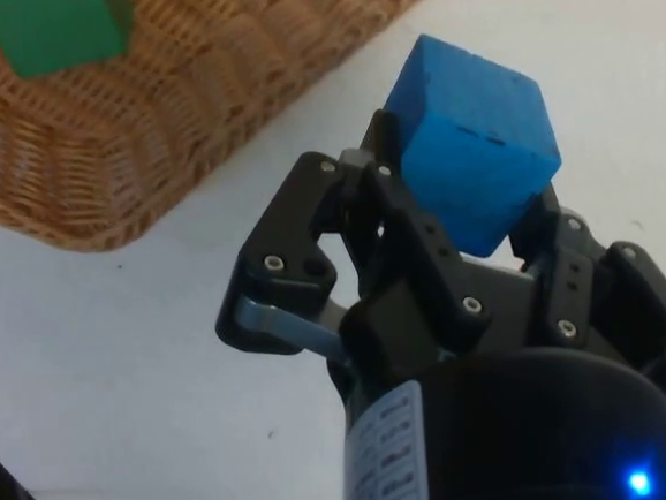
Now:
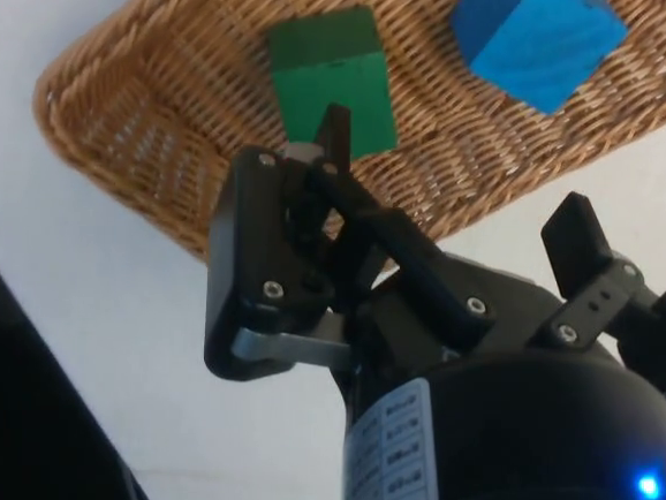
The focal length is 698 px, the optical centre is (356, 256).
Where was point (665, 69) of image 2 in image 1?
out of view
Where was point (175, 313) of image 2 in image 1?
out of view
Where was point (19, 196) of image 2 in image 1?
out of view
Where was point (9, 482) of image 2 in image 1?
out of view
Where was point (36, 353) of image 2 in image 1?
out of view
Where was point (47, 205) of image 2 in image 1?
out of view
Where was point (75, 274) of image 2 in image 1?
out of view
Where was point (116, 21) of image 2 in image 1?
out of view
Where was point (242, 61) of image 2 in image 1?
out of view
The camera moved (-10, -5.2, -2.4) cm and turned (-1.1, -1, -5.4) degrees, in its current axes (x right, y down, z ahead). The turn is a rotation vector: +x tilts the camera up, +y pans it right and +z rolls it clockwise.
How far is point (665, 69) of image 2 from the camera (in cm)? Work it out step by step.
In image 1: out of view, so can't triangulate
Estimated depth ≈ 33.3 cm
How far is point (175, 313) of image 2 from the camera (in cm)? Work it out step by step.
In image 1: out of view, so can't triangulate
Estimated depth ≈ 49.2 cm
